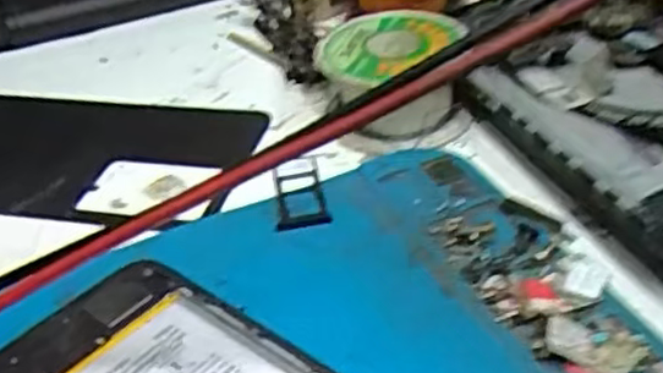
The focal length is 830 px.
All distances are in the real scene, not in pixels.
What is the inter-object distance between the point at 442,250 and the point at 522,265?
0.077 ft

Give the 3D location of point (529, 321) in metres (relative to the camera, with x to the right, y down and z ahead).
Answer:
(0.050, 0.034, 0.211)

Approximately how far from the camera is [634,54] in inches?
10.68

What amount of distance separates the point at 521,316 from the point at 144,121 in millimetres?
176

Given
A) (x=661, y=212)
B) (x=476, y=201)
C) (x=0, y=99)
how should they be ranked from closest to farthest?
(x=661, y=212), (x=476, y=201), (x=0, y=99)

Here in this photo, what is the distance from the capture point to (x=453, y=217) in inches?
9.82

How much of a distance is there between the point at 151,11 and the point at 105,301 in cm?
20.7

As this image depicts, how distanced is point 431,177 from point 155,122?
0.12 m

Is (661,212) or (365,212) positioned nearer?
(661,212)

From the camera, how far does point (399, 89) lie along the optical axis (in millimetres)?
172

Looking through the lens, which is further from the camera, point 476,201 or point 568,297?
point 476,201

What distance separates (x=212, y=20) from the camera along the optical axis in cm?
39.5

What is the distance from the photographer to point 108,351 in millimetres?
208

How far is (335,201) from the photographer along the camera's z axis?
0.26 m

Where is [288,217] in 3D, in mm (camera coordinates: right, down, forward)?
(-13, 9, 258)

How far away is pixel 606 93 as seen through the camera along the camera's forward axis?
26.2 centimetres

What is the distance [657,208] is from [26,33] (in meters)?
0.29

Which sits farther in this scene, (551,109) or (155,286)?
(551,109)

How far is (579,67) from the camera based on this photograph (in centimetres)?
27.6

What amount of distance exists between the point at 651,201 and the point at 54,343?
0.16m

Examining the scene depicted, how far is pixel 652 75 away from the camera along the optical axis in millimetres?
263

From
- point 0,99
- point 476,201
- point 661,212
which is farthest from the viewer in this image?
point 0,99

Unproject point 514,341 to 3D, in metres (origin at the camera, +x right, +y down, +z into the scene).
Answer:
(0.046, 0.039, 0.207)
